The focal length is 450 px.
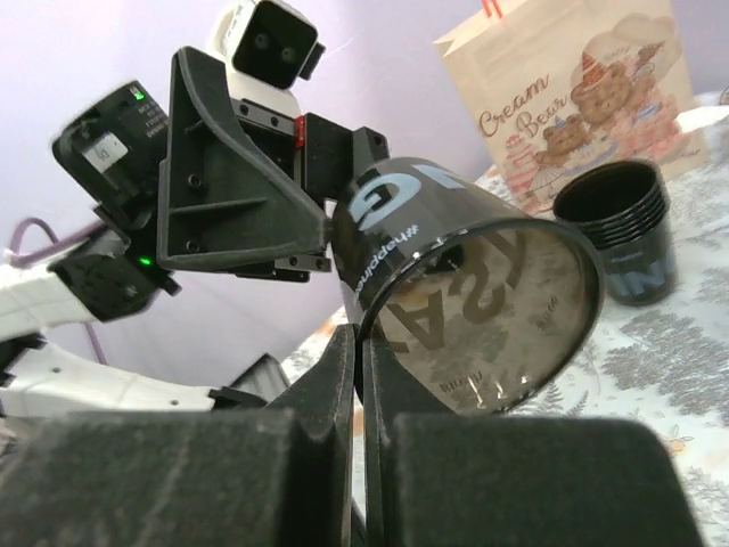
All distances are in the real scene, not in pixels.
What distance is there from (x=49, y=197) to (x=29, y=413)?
309 millimetres

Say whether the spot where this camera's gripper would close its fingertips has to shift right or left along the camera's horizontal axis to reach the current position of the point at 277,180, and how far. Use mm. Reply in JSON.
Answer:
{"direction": "left", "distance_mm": 32}

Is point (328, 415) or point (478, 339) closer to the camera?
point (328, 415)

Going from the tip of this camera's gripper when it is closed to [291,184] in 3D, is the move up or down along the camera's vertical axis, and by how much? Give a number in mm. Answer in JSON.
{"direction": "up", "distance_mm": 55}

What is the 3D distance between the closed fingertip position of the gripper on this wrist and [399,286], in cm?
3.0

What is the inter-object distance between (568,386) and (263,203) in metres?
0.356

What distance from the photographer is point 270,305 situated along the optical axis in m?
0.783

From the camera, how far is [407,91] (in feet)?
2.568

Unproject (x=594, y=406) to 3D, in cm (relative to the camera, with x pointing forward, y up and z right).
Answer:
(38.6, -11.1, 19.9)

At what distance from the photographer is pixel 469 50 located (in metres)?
0.454

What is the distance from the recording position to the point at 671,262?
15.70 inches

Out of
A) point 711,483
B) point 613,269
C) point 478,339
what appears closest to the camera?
point 478,339

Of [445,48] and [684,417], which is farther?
[445,48]

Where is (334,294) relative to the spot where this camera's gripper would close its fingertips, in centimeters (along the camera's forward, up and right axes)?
(66.5, -1.0, -5.4)

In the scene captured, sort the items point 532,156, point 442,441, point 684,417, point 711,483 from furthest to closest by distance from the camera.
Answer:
point 532,156
point 684,417
point 711,483
point 442,441

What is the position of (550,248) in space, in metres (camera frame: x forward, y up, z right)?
(0.157, 0.010, 0.065)

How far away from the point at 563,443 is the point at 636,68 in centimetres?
55.5

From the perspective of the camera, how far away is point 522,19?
1.435 feet

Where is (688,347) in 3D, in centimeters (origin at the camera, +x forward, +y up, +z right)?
(37.4, -5.8, 27.4)

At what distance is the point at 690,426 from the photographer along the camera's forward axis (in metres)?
0.331

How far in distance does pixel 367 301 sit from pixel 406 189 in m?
0.047

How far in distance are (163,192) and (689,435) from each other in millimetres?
386

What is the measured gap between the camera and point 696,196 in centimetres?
48.8

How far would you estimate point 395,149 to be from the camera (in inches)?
31.50

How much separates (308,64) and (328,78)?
49.8 centimetres

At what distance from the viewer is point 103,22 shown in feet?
1.885

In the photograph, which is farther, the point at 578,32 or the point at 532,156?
the point at 532,156
